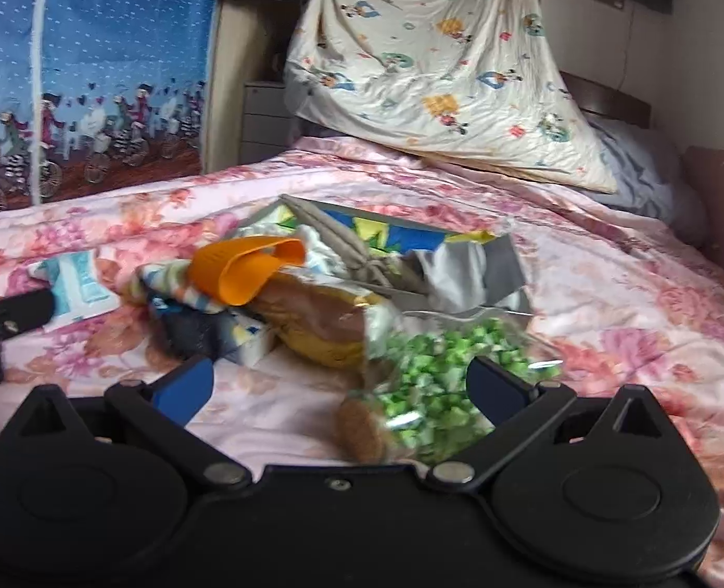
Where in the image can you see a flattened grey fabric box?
(448, 261)

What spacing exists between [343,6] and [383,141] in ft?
2.679

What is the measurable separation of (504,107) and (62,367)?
149.1cm

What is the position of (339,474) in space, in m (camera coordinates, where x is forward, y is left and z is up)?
(0.062, 0.004, -0.031)

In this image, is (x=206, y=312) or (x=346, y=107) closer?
(x=206, y=312)

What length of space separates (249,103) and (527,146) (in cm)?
123.1

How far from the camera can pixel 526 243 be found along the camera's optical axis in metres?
0.829

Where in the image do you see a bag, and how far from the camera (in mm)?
(323, 329), 256 mm

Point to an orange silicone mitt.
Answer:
[245,271]

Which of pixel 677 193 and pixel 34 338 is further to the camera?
pixel 677 193

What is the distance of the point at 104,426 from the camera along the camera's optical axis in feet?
0.250

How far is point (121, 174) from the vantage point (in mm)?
1003

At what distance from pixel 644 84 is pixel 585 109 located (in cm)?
43.5

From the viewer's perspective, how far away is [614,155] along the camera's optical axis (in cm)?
119.2

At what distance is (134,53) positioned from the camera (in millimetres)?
862

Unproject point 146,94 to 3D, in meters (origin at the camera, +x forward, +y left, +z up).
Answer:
(0.989, 0.682, 0.640)

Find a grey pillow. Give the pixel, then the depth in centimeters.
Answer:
(642,173), 113.8 centimeters

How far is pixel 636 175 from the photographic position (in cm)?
112.8

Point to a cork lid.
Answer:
(363,431)

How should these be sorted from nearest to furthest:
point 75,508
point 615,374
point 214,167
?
point 75,508, point 615,374, point 214,167

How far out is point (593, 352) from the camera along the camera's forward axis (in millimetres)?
399

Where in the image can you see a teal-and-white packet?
[76, 281]

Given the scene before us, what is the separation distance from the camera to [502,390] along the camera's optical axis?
0.353 feet
